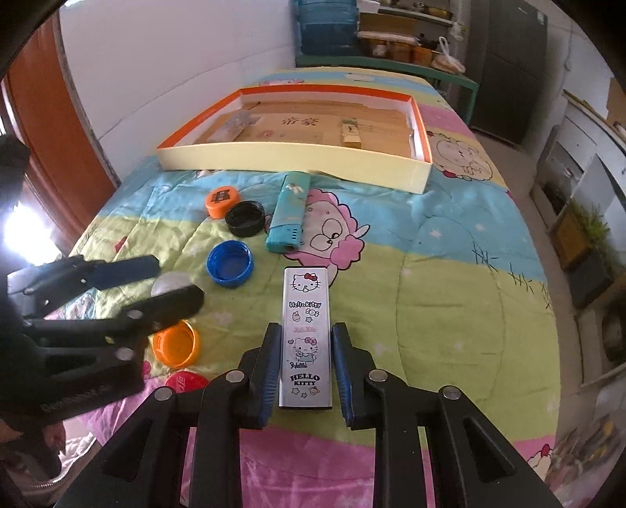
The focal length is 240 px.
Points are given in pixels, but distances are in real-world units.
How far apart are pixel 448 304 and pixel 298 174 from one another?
15.5 centimetres

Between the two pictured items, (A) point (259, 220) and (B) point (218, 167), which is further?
(B) point (218, 167)

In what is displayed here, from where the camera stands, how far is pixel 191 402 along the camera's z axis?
0.07m

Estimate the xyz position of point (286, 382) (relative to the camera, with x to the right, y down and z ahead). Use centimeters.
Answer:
(-1.1, 5.5, 10.6)

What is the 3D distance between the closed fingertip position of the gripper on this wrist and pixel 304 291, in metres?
0.02

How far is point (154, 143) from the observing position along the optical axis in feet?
0.99

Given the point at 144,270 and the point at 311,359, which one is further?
the point at 144,270

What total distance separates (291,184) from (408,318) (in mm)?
133

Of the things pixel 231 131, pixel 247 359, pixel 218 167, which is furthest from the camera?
pixel 231 131

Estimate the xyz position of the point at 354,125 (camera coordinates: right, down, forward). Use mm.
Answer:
(50, -155, 228)

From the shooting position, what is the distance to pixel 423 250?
158 mm

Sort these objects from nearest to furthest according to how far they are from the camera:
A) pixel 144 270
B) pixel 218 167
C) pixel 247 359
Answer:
pixel 247 359
pixel 144 270
pixel 218 167

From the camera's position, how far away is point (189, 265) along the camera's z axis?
0.534 ft

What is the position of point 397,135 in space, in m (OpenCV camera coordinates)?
(0.107, -0.159, 0.246)

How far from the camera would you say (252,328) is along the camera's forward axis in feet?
0.44

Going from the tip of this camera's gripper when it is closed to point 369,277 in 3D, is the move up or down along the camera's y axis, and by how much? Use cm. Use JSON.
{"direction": "up", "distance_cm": 3.0}

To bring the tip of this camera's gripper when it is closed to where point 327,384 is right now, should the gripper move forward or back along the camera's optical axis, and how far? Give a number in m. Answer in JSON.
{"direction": "back", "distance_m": 0.025}

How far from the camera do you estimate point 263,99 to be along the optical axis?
1.140ft

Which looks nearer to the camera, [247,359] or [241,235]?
[247,359]

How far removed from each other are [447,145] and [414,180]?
0.14 m

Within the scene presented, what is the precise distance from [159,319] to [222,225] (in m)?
0.10

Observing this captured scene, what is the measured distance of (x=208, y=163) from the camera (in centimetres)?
22.4

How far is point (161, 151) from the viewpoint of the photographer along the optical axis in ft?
0.72

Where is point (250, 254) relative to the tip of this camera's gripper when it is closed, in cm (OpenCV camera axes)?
(-3.8, -4.5, 2.0)

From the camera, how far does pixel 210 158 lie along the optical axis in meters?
0.22

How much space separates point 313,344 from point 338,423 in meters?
0.04

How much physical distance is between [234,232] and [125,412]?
0.15 m
